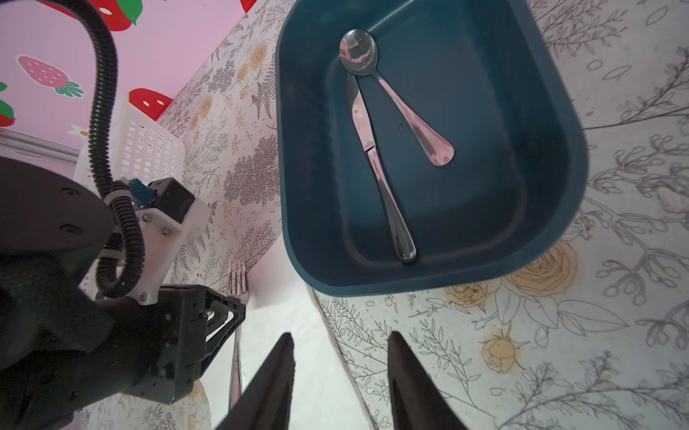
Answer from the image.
Query: If the goal is to get the blue tray at (489,209) farther from the photo's vertical midline, should I tap its right or left side?
Result: left
Query: Is 'go left' good advice for getting the gripper to the knife at (405,248), judging by the camera view?
Result: no
